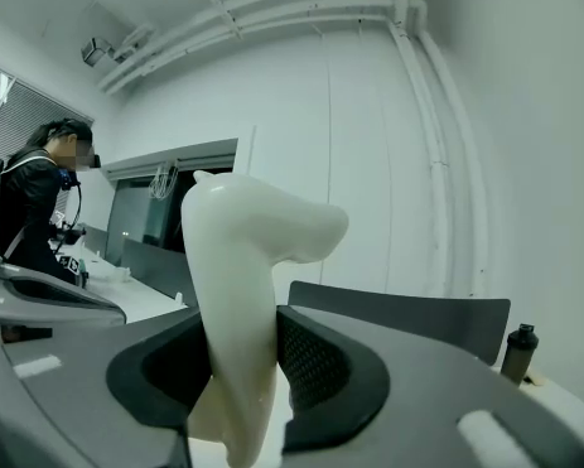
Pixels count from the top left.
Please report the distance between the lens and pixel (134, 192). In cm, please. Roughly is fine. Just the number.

159

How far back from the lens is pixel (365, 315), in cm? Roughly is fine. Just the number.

61

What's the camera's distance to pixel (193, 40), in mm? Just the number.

1007

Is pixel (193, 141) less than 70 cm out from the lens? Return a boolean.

False

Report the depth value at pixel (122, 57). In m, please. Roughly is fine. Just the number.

1.08

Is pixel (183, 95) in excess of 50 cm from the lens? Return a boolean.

True

